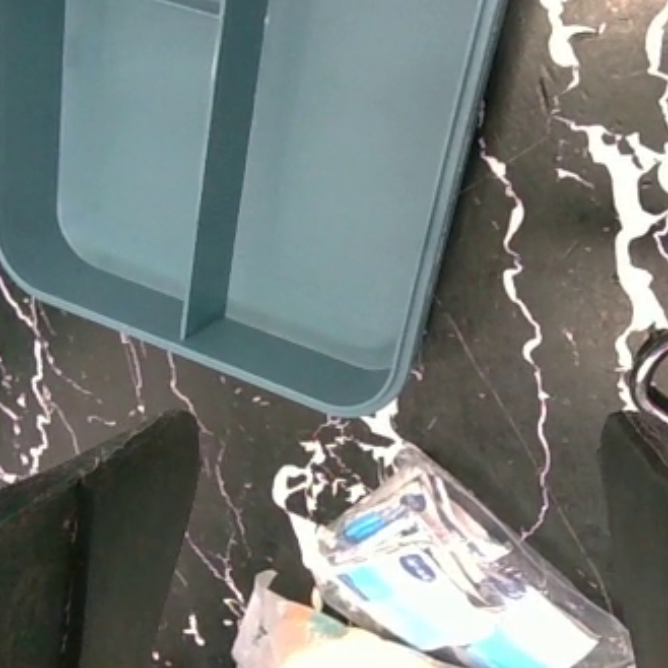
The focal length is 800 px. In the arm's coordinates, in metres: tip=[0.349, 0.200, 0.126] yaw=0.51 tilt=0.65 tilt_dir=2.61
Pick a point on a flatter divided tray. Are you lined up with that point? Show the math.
Flatter divided tray: pixel (244, 31)
Going straight down, the gripper lands at: (533, 279)
Gap right in the image ≈ -0.087 m
Gap up in the image ≈ 0.072 m
Image right, in the arm's axes = (cos(yaw), sin(yaw)) = (cos(0.51), sin(0.51)) = (0.873, 0.488)
Image up, in the arm's axes = (-sin(yaw), cos(yaw)) = (-0.488, 0.873)
Move = gap right · image right + gap up · image up = -0.087 · (0.873, 0.488) + 0.072 · (-0.488, 0.873) = (-0.111, 0.020) m
Goal = tip + move = (0.349, 0.200) + (-0.111, 0.020) = (0.238, 0.220) m
Distance to move = √((-0.111)² + 0.020²) = 0.113 m
Lined up (within 0.02 m)? 0.113 ≥ 0.02, so no
